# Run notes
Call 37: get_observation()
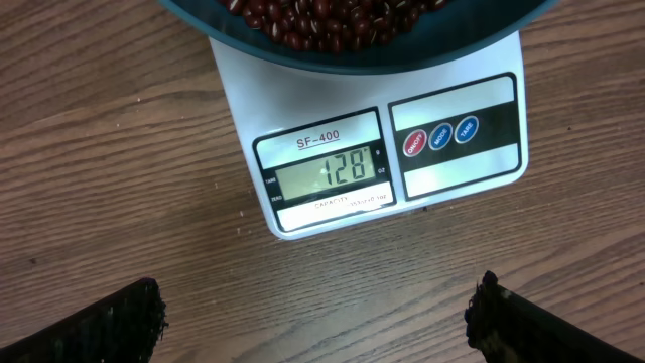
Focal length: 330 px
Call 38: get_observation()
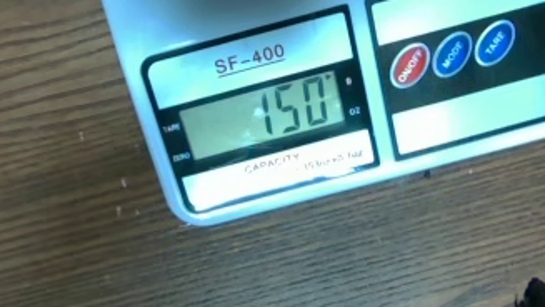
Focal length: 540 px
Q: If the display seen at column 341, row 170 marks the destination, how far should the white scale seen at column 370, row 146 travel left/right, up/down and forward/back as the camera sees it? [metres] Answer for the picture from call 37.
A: 0.016m to the left / 0.012m down / 0.003m forward
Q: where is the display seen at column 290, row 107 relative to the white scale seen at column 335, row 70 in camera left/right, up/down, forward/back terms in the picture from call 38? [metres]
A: 0.014m to the left / 0.012m down / 0.003m forward
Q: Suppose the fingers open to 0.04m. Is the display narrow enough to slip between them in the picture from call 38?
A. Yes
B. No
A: A
